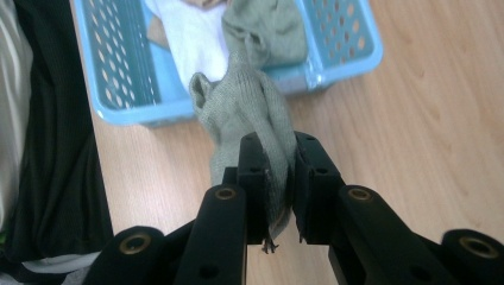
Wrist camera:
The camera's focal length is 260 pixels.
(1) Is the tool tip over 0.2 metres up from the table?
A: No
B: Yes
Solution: A
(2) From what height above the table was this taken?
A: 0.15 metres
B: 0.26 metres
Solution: B
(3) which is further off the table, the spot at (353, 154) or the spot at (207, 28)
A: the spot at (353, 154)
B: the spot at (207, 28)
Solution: B
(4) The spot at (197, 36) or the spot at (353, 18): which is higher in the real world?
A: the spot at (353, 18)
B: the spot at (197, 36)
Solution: A
